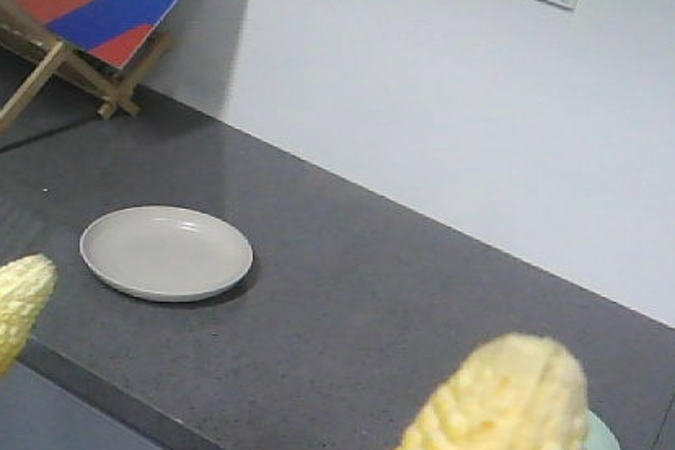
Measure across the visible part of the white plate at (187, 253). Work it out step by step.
Actual size: about 19.4 cm
Edge pixels: (82, 253), (251, 253)
Size in pixels = 251 - 82 = 169 px
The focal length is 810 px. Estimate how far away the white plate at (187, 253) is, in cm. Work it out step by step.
Distance from the camera = focal length * actual size / size in pixels = 810 * 19.4 / 169 = 93.0 cm
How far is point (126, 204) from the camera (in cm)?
108.7
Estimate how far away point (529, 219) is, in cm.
120.3
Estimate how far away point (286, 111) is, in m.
1.310
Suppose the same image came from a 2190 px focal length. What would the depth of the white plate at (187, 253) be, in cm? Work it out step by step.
Distance from the camera = focal length * actual size / size in pixels = 2190 * 19.4 / 169 = 251.4 cm
